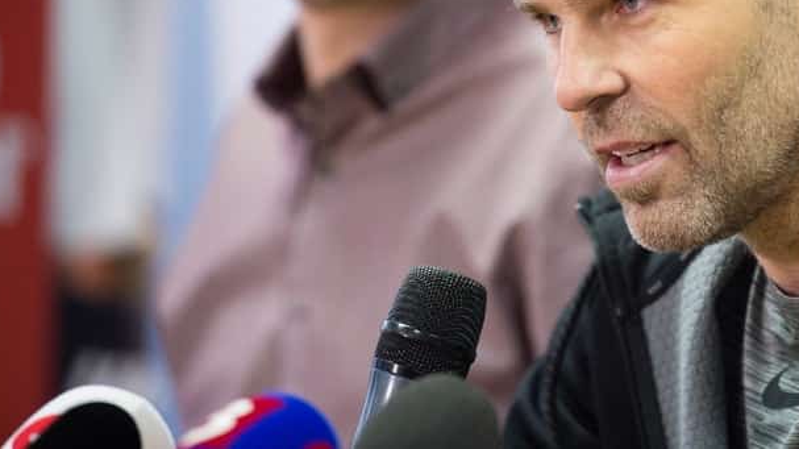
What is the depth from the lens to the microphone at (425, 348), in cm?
305.8
